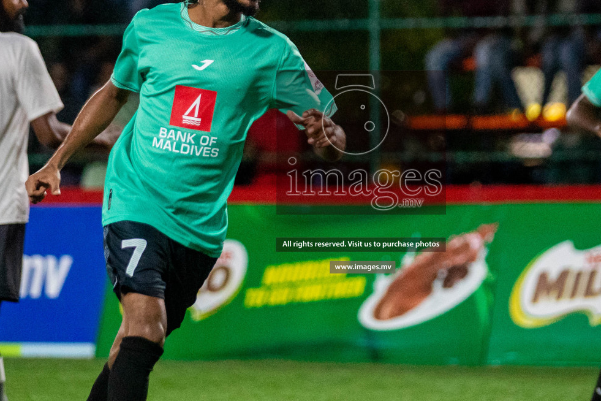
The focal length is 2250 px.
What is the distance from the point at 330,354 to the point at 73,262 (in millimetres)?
2049

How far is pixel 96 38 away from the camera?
20.3 meters

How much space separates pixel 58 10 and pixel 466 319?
707 centimetres

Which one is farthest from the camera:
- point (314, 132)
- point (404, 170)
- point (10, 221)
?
point (404, 170)

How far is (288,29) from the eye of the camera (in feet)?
63.5

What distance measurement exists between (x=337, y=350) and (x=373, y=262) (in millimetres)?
695

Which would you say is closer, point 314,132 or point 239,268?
point 314,132

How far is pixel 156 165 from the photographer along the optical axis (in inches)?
322

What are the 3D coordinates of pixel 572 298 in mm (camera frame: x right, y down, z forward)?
(1892, 684, 15652)

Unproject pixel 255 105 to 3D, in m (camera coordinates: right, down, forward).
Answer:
(-0.17, -0.36, 8.48)

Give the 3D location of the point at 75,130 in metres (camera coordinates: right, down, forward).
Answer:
(-0.85, -0.26, 8.54)

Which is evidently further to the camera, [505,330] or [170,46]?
[505,330]

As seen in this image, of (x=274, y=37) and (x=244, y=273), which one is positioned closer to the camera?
(x=274, y=37)

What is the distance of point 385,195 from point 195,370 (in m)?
2.15

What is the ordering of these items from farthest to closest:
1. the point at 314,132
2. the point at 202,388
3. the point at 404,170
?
1. the point at 404,170
2. the point at 202,388
3. the point at 314,132

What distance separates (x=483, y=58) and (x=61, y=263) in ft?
16.0

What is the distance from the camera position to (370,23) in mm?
18693

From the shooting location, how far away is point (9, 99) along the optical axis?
433 inches

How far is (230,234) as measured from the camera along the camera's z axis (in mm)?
16477

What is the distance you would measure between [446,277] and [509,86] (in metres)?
3.92

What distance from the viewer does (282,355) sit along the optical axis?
53.5 ft

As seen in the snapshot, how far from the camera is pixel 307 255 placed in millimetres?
16386

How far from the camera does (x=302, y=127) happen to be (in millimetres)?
8500
